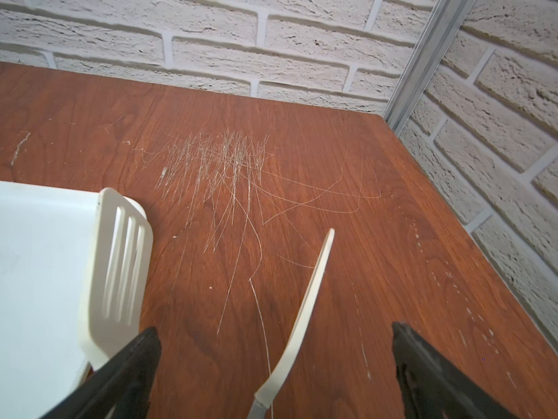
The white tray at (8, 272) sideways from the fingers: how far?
17 centimeters to the left
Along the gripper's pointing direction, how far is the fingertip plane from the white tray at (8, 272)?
5 centimeters
